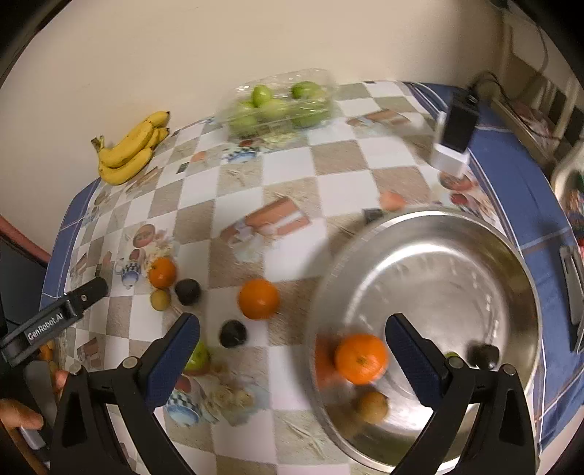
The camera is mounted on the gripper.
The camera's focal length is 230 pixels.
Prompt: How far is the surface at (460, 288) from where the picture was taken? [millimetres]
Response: 168 mm

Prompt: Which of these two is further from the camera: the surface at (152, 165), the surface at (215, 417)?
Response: the surface at (152, 165)

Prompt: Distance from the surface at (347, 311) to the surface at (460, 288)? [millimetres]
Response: 116 mm

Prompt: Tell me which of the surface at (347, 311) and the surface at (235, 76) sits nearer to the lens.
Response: the surface at (347, 311)

